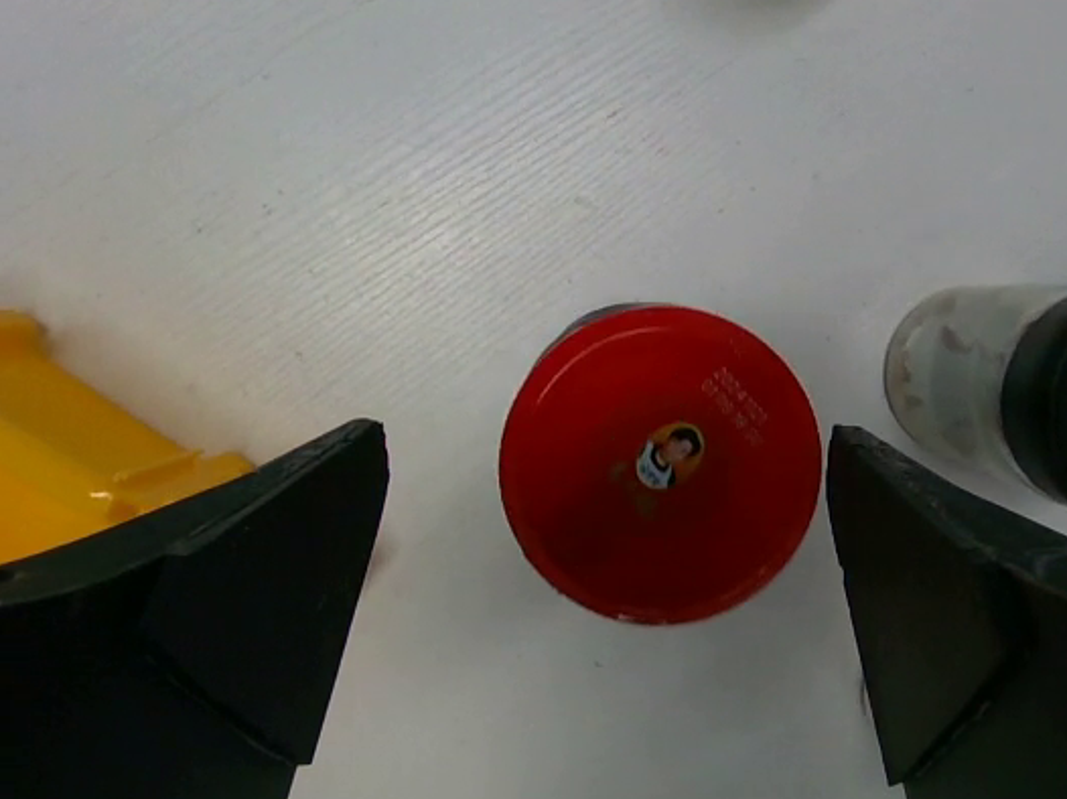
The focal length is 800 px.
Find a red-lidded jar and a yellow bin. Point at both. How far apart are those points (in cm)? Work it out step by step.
Red-lidded jar: pixel (662, 453), depth ≈ 16.1 cm
Yellow bin: pixel (86, 469), depth ≈ 21.2 cm
Gap across the image ≈ 15.3 cm
Depth gap = 21.2 - 16.1 = 5.1 cm
Straight-line distance = √(gap across the image² + depth gap²) = √(15.3² + 5.1²) = 16.1 cm
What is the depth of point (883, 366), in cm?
30.0
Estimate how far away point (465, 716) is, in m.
0.298
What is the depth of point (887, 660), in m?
0.113
